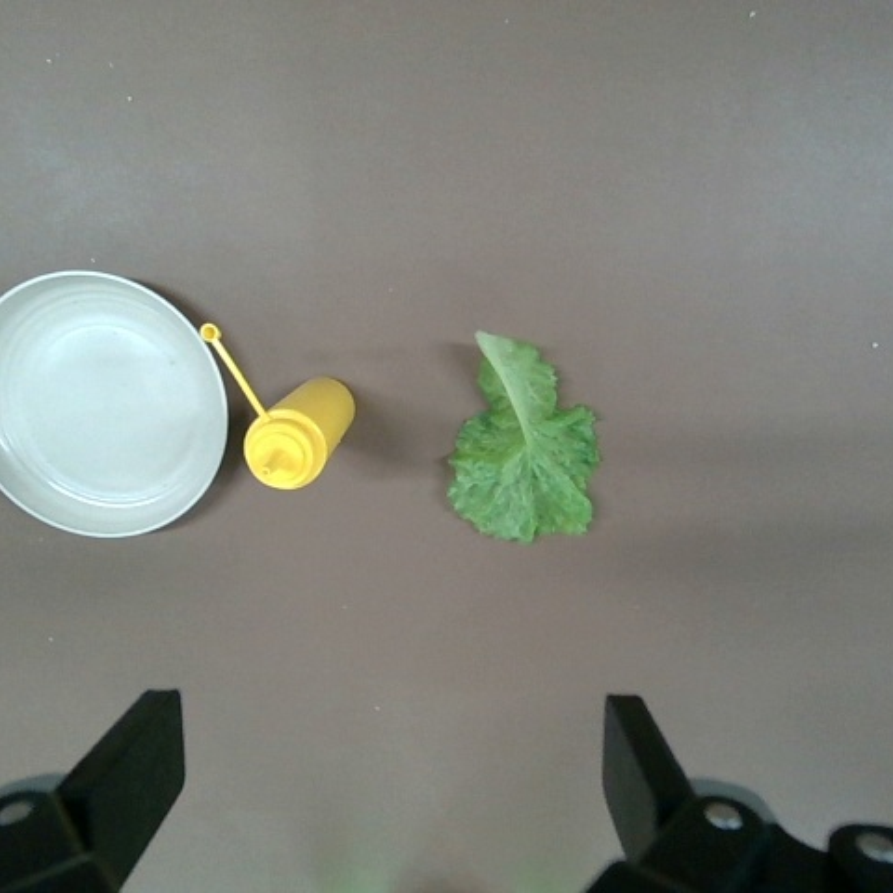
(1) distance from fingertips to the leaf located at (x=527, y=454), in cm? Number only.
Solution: 38.0
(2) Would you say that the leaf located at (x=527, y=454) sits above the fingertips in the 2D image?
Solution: yes
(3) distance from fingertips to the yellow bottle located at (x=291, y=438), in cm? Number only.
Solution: 25.8
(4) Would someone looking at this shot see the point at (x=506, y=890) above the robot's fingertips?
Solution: no
